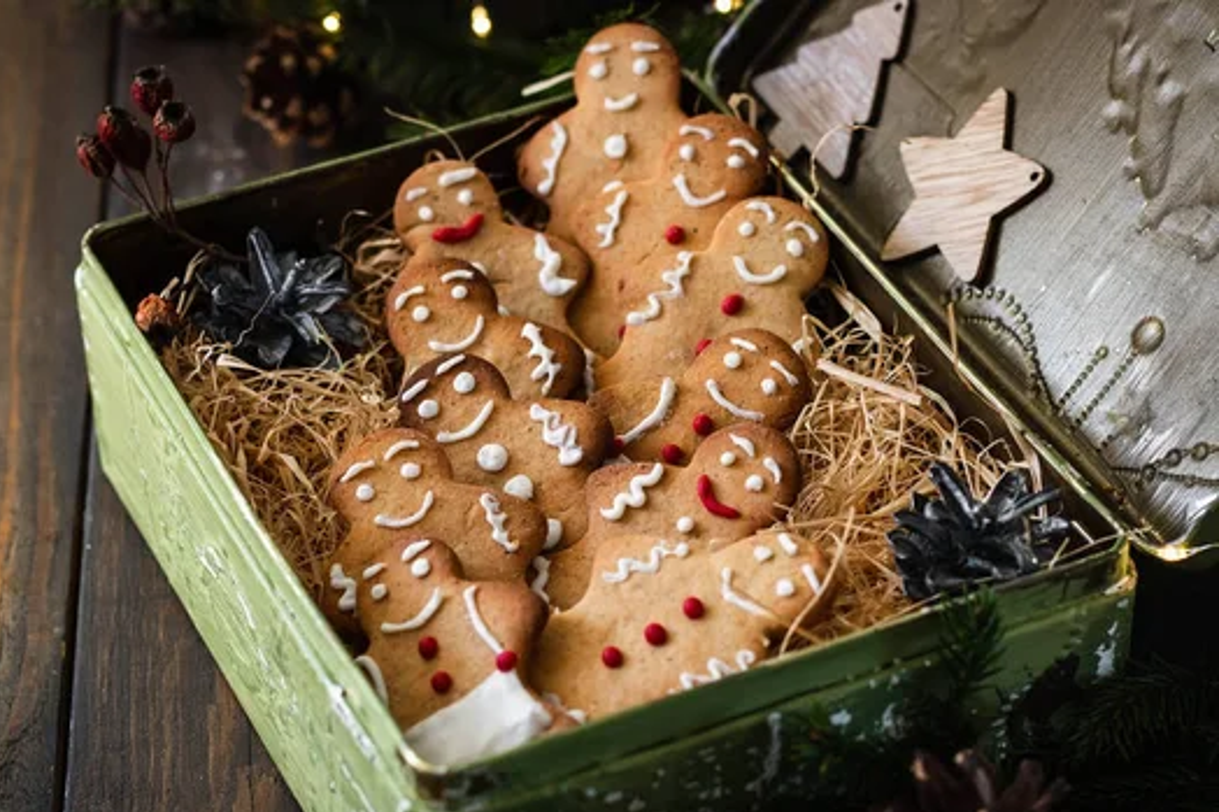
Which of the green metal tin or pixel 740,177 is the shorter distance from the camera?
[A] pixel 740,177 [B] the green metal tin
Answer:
B
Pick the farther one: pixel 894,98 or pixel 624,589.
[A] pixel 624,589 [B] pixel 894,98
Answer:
B
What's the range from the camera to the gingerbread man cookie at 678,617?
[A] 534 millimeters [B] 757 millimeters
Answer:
B
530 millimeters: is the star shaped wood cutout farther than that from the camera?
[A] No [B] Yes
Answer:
B
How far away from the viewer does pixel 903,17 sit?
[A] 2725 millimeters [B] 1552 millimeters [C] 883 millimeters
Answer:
C
